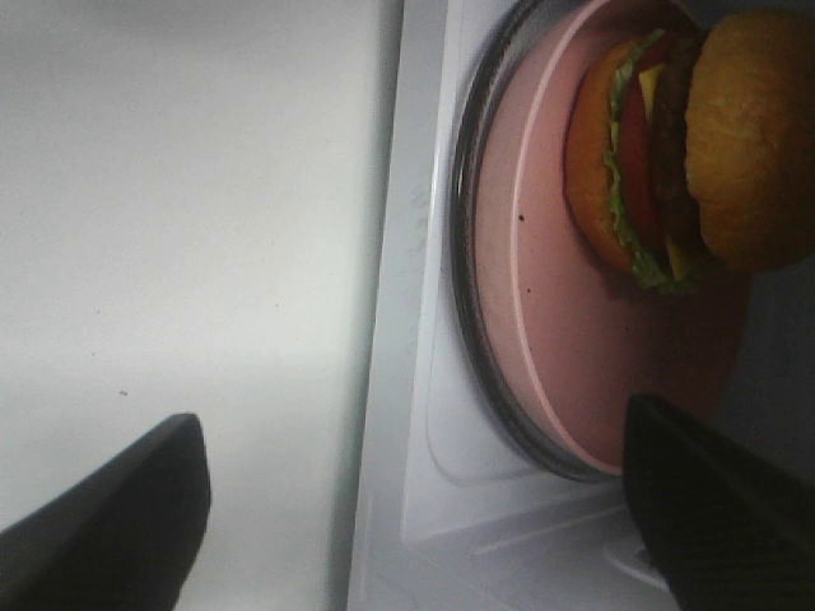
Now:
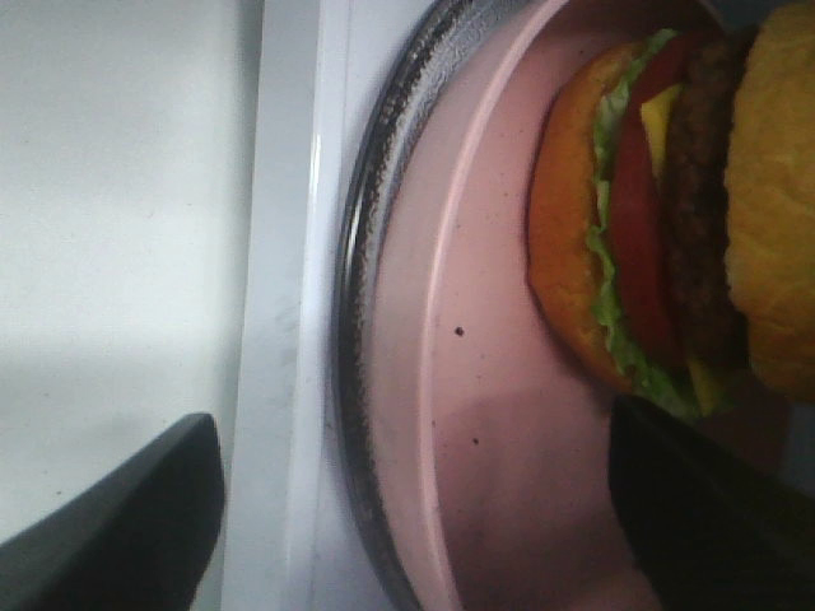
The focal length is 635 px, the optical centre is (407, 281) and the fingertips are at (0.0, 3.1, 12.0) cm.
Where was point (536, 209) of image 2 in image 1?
[572, 143]
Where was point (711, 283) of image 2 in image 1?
[677, 182]
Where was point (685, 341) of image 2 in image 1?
[664, 227]
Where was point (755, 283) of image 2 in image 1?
[702, 178]
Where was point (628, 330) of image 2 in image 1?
[628, 221]
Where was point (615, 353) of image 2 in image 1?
[619, 232]
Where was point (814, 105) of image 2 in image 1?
[735, 71]
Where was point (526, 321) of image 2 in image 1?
[561, 219]
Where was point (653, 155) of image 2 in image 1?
[646, 106]
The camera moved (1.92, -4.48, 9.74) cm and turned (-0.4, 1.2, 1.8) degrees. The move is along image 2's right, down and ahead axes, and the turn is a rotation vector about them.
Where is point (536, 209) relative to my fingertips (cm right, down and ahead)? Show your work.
Match in image 1: (572, 143)
Lens distortion: small
Without the rotation = (572, 143) rotated by (0.4, -1.2, -1.8) degrees = (554, 134)
Parallax in y = 134 - 209 = -75 px
Pixels from centre = 134 - 281 = -147 px
Depth = (focal length × move down - pixels from centre × move ahead) / parallax = (635 × (-4.48) - (-147) × 9.74) / (-75) = (-2844.8 - (-1431.78)) / (-75) = -1413.02 / (-75) = 18.8 cm
Right of the camera = (x - centre x) × depth / focal length = (536 - 407) × 18.8 / 635 = 3.8 cm
Down from the camera = (y - centre y) × depth / focal length = (209 - 281) × 18.8 / 635 = -2.1 cm
Offset = (right, down, depth) - fingertips = (3.8, -2.1, 18.8) - (0.0, 3.1, 12.0) = (3.8, -5.2, 6.8) cm
Between the fingers? no
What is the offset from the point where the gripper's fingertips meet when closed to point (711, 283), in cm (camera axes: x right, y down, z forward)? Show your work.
Match in image 1: (677, 182)
Lens distortion: small
Without the rotation = (677, 182) rotated by (0.4, -1.2, -1.8) degrees = (658, 170)
Parallax in y = 170 - 283 = -113 px
Pixels from centre = 170 - 281 = -111 px
Depth = (focal length × move down - pixels from centre × move ahead) / parallax = (635 × (-4.48) - (-111) × 9.74) / (-113) = (-2844.8 - (-1081.14)) / (-113) = -1763.66 / (-113) = 15.6 cm
Right of the camera = (x - centre x) × depth / focal length = (711 - 407) × 15.6 / 635 = 7.5 cm
Down from the camera = (y - centre y) × depth / focal length = (283 - 281) × 15.6 / 635 = 0.0 cm
Offset = (right, down, depth) - fingertips = (7.5, 0.0, 15.6) - (0.0, 3.1, 12.0) = (7.5, -3.1, 3.6) cm
Between the fingers? no
